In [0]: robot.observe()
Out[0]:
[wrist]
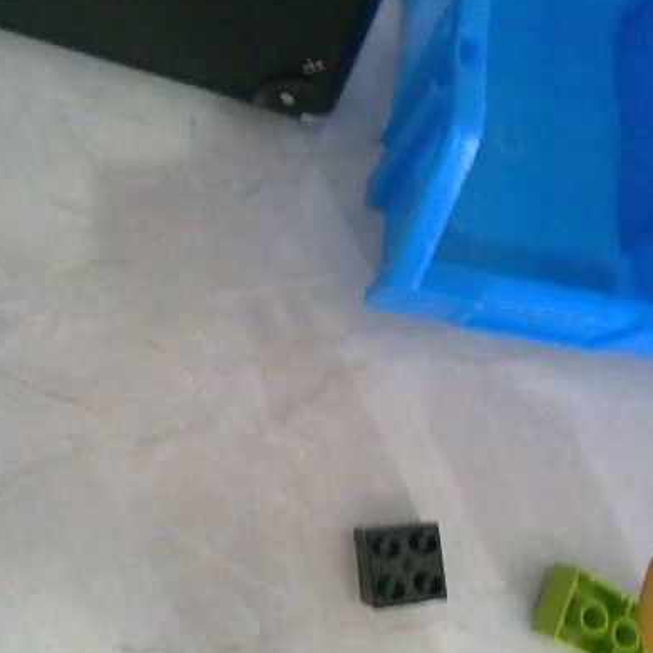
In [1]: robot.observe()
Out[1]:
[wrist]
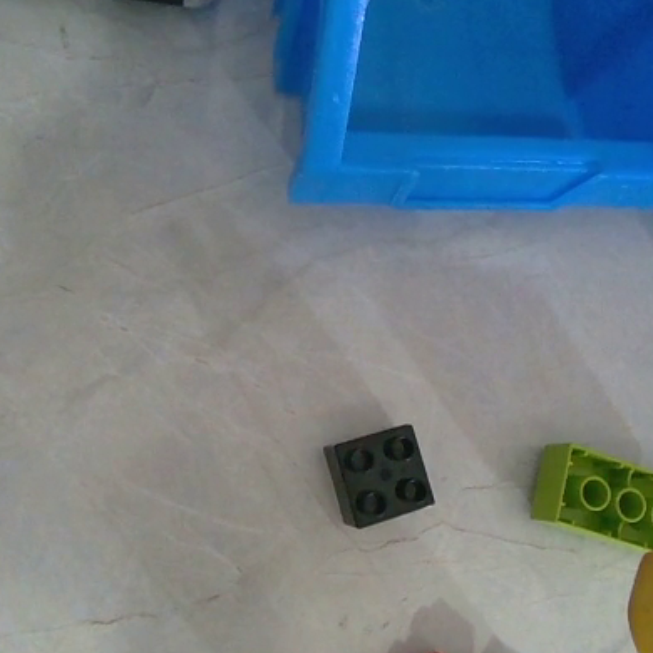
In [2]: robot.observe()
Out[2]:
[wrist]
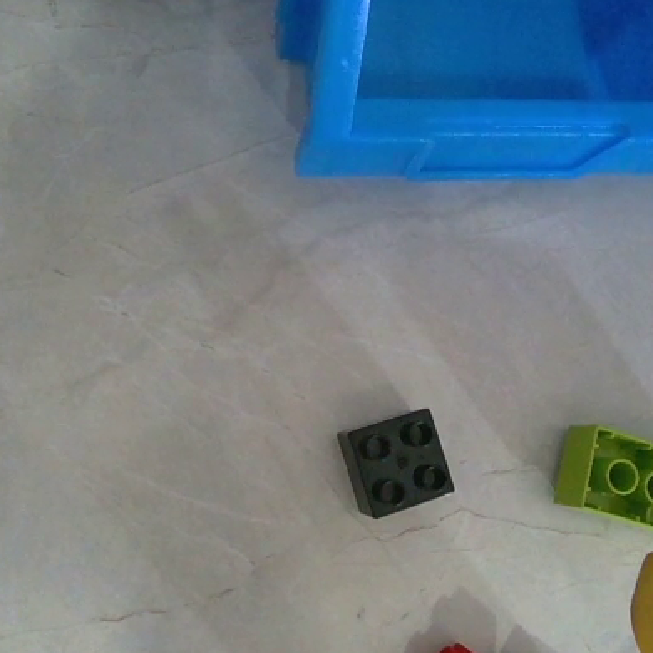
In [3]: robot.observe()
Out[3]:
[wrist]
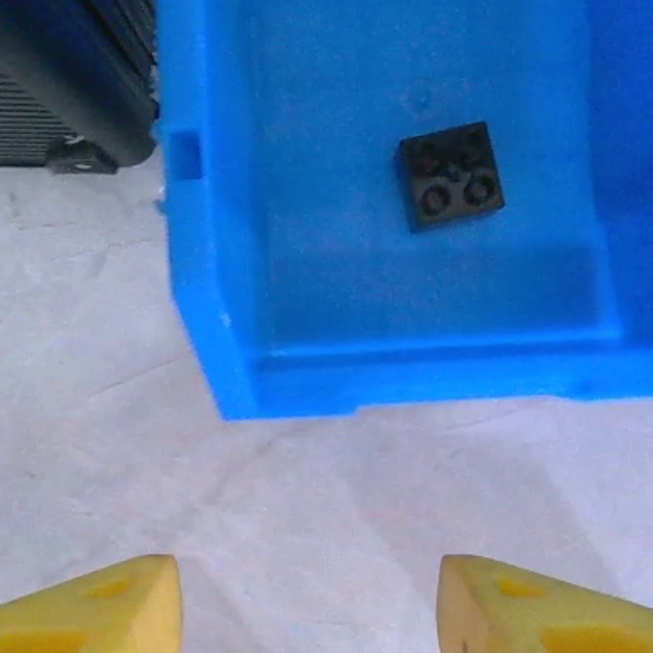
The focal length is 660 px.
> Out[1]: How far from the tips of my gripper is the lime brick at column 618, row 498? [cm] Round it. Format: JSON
{"estimate_cm": 21}
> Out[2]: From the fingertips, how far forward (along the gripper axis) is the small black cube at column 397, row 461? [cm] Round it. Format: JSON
{"estimate_cm": 12}
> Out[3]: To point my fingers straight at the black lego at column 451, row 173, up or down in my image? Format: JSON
{"estimate": "up"}
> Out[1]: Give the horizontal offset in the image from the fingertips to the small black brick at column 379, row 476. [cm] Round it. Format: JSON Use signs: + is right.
{"right_cm": 3}
